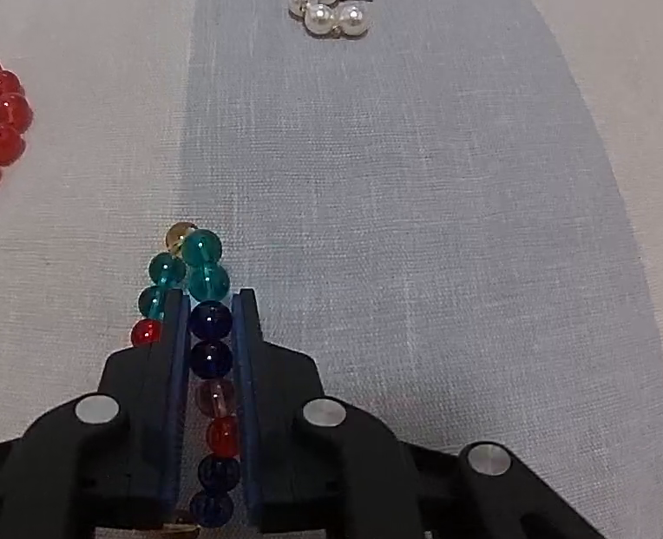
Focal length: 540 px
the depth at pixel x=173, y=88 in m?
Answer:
About 0.169 m.
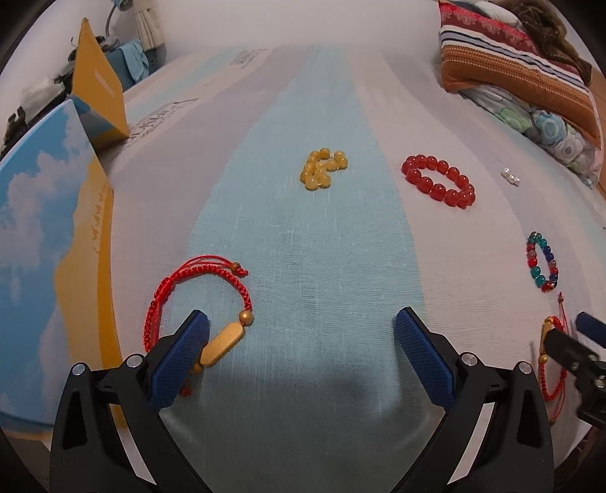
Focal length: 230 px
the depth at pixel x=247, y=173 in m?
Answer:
About 0.186 m.
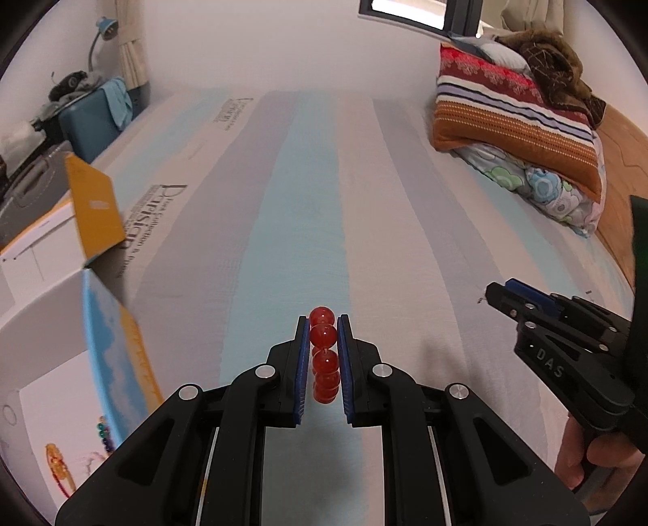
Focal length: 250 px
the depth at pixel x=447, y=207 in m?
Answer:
About 0.490 m.
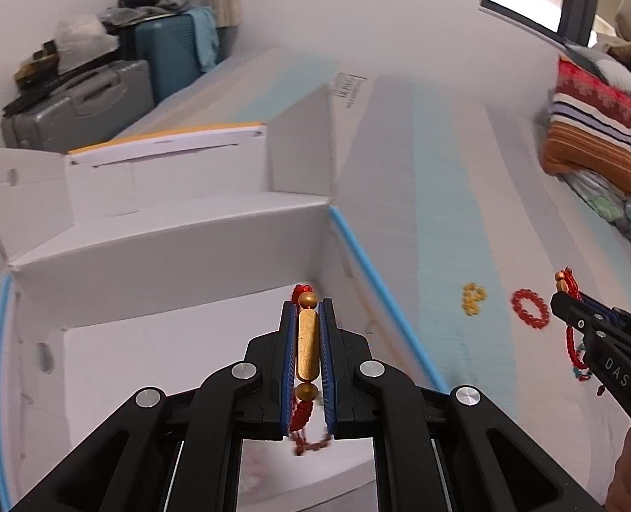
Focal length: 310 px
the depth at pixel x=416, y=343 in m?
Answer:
About 0.209 m.
